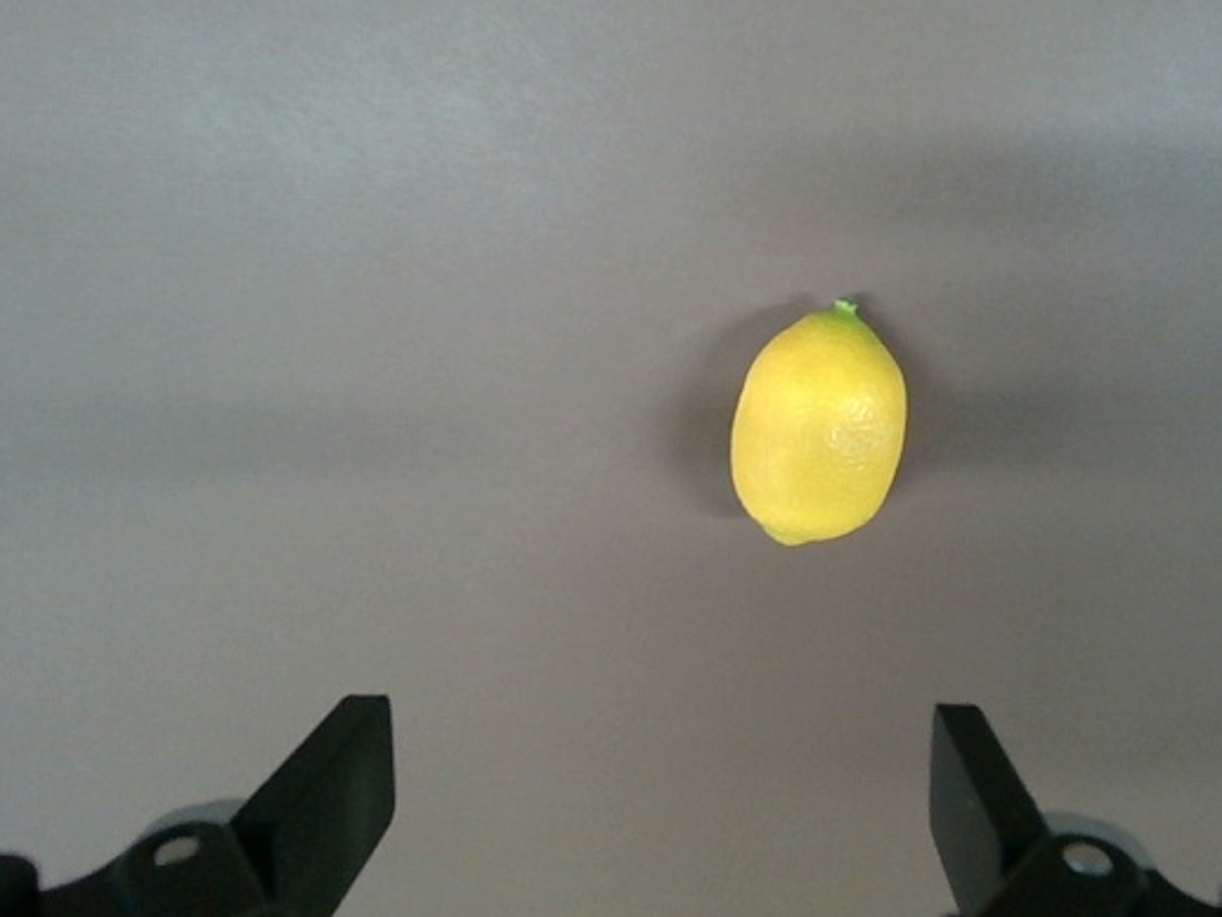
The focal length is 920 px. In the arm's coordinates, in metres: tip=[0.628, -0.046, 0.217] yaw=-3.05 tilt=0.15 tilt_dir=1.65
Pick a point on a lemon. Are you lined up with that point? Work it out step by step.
Lemon: at (821, 414)
Spot straight below the gripper: (696, 429)
Error right in the image ≈ 0.045 m
Error up in the image ≈ 0.019 m
Image right, in the arm's axes = (cos(yaw), sin(yaw)) = (cos(-3.05), sin(-3.05)) = (-0.996, -0.091)
Image up, in the arm's axes = (-sin(yaw), cos(yaw)) = (0.091, -0.996)
Move = error right × image right + error up × image up = 0.045 × (-0.996, -0.091) + 0.019 × (0.091, -0.996) = (-0.043, -0.023) m
New position = tip + move = (0.628, -0.046) + (-0.043, -0.023) = (0.585, -0.069) m
Distance to move = √((-0.043)² + (-0.023)²) = 0.049 m
Lined up (within 0.02 m)? 0.049 ≥ 0.02, so no
